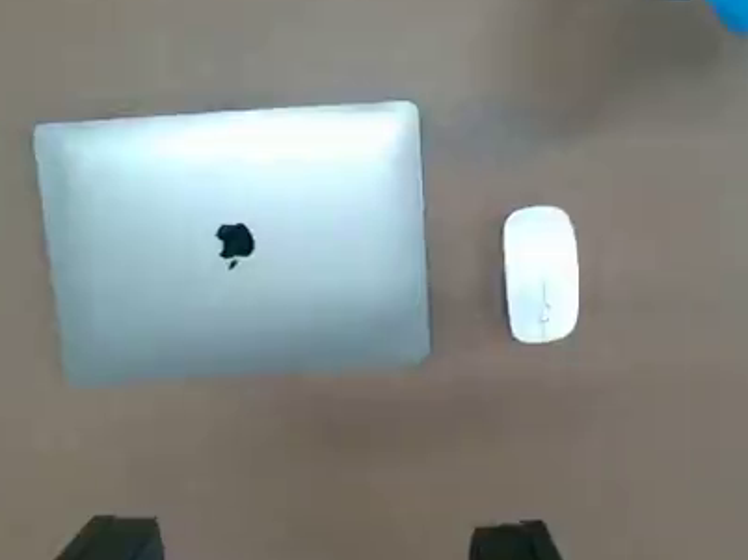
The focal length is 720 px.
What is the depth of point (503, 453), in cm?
62.5
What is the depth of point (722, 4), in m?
0.298
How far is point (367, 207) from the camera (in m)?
0.578
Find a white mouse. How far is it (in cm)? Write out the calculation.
Location: (538, 233)
Edge pixels: (538, 206), (545, 340)
Size in pixels = √((545 - 538)² + (340 - 206)²) = 134 px
Real size ≈ 11.0 cm
Depth = focal length · real size / size in pixels = 720 · 11.0 / 134 = 59.1 cm
